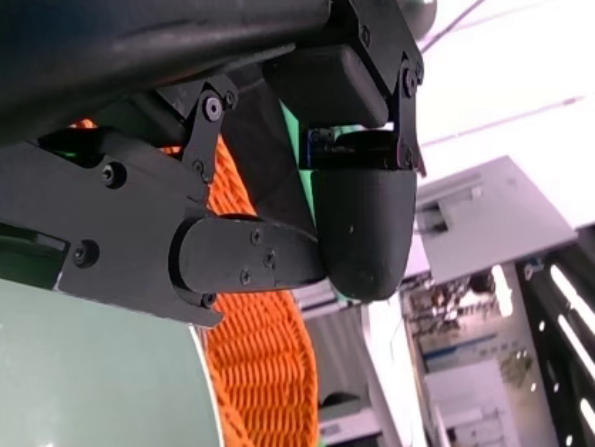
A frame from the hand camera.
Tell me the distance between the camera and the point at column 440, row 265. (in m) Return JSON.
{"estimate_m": 1.37}
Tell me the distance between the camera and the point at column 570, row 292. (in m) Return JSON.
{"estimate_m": 5.09}
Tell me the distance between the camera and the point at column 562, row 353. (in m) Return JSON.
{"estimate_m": 5.33}
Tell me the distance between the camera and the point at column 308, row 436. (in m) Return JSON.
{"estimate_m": 0.41}
